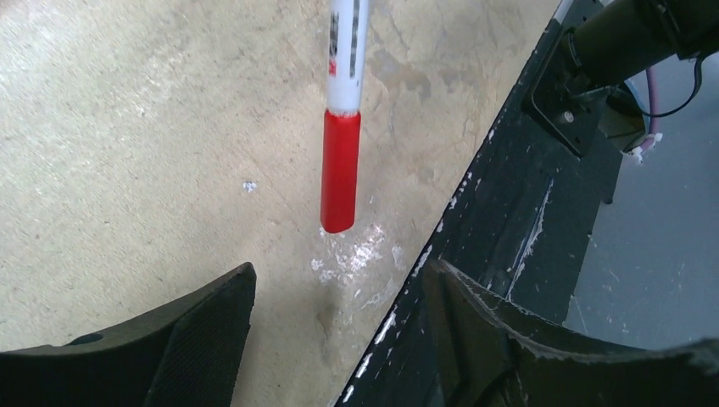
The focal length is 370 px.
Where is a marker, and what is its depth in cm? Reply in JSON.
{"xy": [348, 25], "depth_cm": 8.8}
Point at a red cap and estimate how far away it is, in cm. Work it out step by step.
Location: (340, 154)
Opposite edges: (322, 171), (356, 173)
Apparent size = √((356 - 322)² + (173 - 171)²) = 34 px
Actual size ≈ 1.0 cm
Depth = focal length × actual size / apparent size = 370 × 1.0 / 34 = 10.9 cm
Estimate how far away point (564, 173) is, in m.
0.284
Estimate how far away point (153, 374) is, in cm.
6.8
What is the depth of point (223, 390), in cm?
10.3
